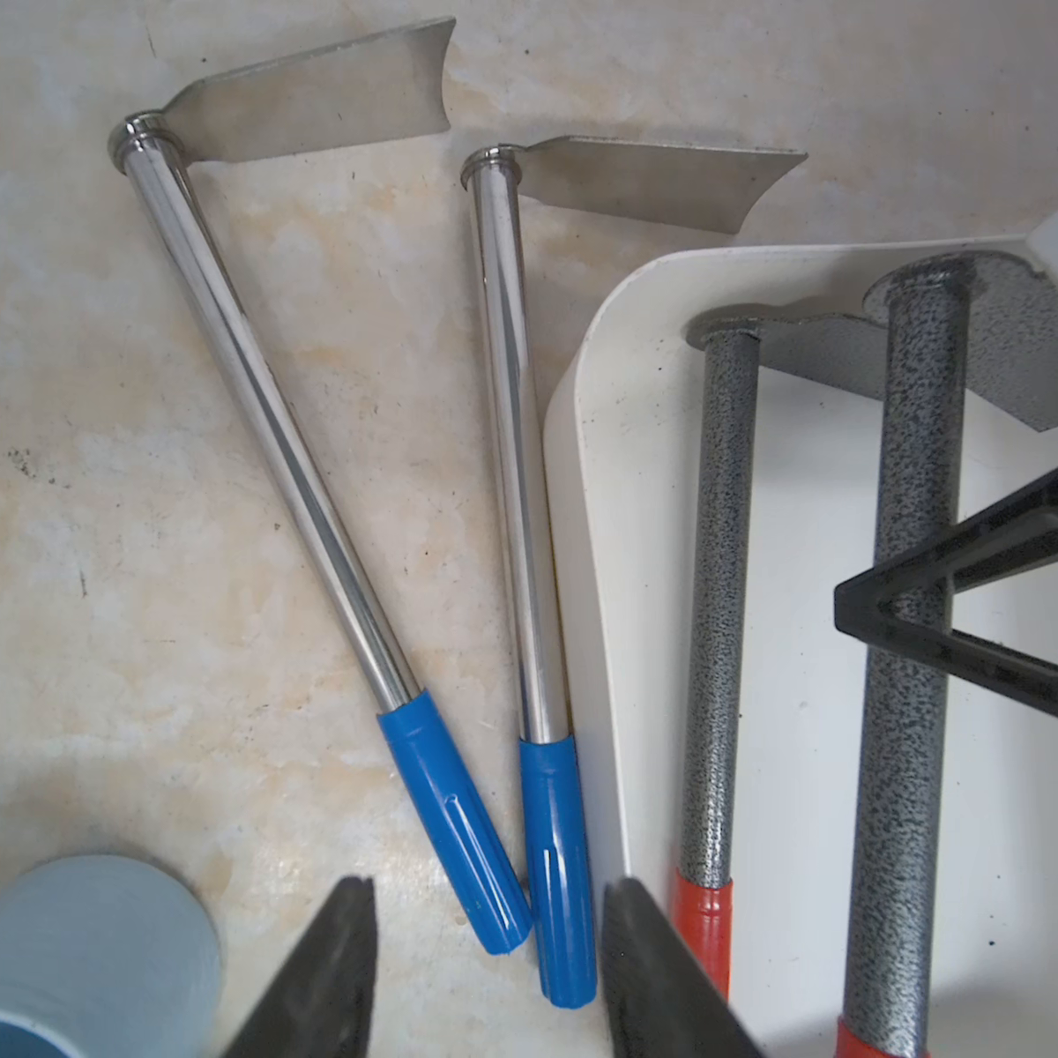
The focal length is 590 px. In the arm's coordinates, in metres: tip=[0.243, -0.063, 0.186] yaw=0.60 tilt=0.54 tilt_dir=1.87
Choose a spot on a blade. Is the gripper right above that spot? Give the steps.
Blade: pixel (349, 93)
Spot straight below the gripper: (399, 691)
Error right in the image ≈ -0.021 m
Error up in the image ≈ 0.229 m
Image right, in the arm's axes = (cos(yaw), sin(yaw)) = (cos(0.60), sin(0.60)) = (0.825, 0.565)
Image up, in the arm's axes = (-sin(yaw), cos(yaw)) = (-0.565, 0.825)
Move = error right · image right + error up · image up = -0.021 · (0.825, 0.565) + 0.229 · (-0.565, 0.825) = (-0.147, 0.177) m
Goal = tip + move = (0.243, -0.063) + (-0.147, 0.177) = (0.096, 0.114) m
Distance to move = √((-0.147)² + 0.177²) = 0.230 m
Lined up (within 0.02 m)? 0.230 ≥ 0.02, so no
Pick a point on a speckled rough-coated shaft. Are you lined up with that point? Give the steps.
Speckled rough-coated shaft: pixel (731, 346)
Spot straight below the gripper: (399, 691)
Error right in the image ≈ 0.134 m
Error up in the image ≈ 0.132 m
Image right, in the arm's axes = (cos(yaw), sin(yaw)) = (cos(0.60), sin(0.60)) = (0.825, 0.565)
Image up, in the arm's axes = (-sin(yaw), cos(yaw)) = (-0.565, 0.825)
Move = error right · image right + error up · image up = 0.134 · (0.825, 0.565) + 0.132 · (-0.565, 0.825) = (0.036, 0.185) m
Goal = tip + move = (0.243, -0.063) + (0.036, 0.185) = (0.279, 0.122) m
Distance to move = √(0.036² + 0.185²) = 0.188 m
Lined up (within 0.02 m)? 0.188 ≥ 0.02, so no
